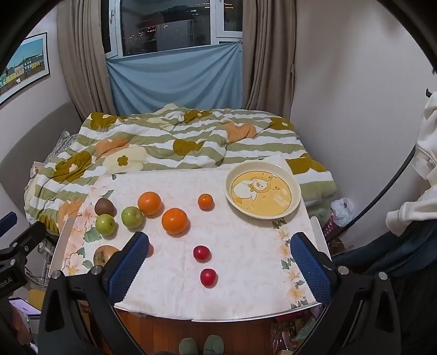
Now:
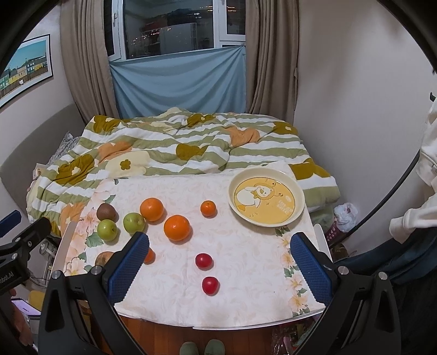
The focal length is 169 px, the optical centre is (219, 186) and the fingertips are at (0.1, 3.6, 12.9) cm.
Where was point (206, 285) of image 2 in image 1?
[204, 277]
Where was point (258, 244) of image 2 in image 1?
[255, 236]
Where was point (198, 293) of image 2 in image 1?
[196, 285]
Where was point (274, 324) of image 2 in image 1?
[272, 315]
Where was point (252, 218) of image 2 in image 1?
[249, 211]
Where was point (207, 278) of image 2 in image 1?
[205, 270]
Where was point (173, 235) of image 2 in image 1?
[170, 228]
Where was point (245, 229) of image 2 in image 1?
[242, 221]
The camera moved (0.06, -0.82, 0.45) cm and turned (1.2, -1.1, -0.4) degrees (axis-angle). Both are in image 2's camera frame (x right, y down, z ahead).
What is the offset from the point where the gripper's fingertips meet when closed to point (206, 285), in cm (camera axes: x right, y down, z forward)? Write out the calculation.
Match in image 1: (204, 277)
Lens distortion: too large to triangulate
Depth: about 26.0 cm
Right of the camera: about -2.2 cm
Down from the camera: about 17.4 cm
From the fingertips = (right, down, depth) - fingertips = (-2.2, 17.4, 26.0) - (0.1, 3.6, 12.9) = (-2.3, 13.8, 13.1) cm
Would the fingertips close on that exact spot? no
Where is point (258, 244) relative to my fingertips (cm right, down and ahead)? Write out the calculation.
Match in image 1: (255, 236)
Lens distortion: small
With the camera's turn undone = (255, 236) rotated by (-1.2, 1.1, 0.4) degrees = (258, 240)
Parallax in y = 240 - 244 = -4 px, too small to triangulate
Depth: about 34.1 cm
Right of the camera: about 8.4 cm
Down from the camera: about 12.4 cm
From the fingertips = (right, down, depth) - fingertips = (8.4, 12.4, 34.1) - (0.1, 3.6, 12.9) = (8.3, 8.8, 21.2) cm
Would the fingertips close on that exact spot? no
